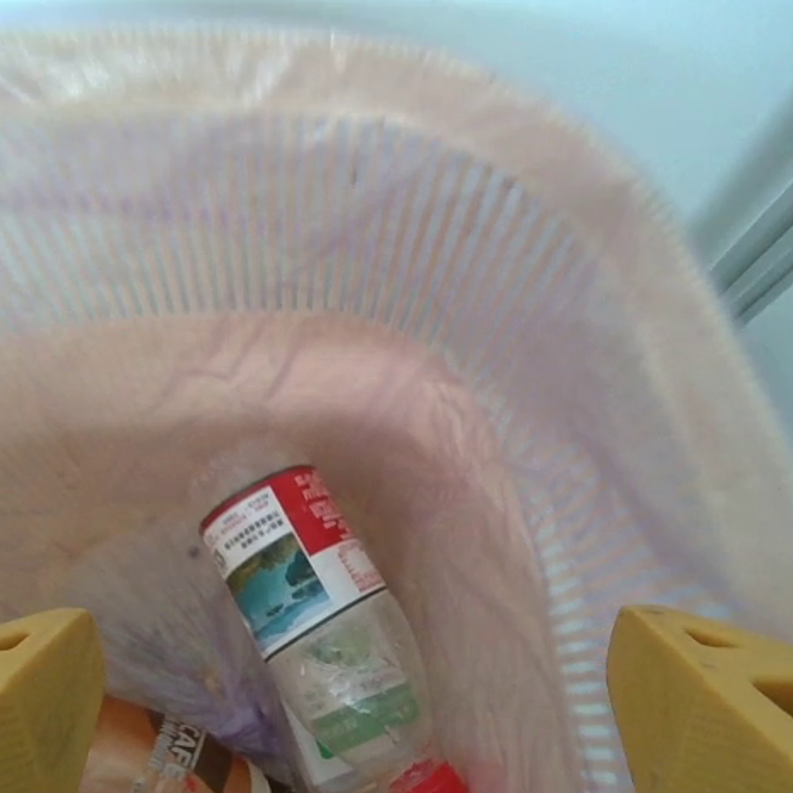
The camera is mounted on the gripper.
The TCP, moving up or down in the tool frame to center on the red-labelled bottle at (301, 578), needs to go 4.5 inches down.
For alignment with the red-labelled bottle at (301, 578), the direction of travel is left.
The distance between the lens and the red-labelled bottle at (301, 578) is 10.8 inches.
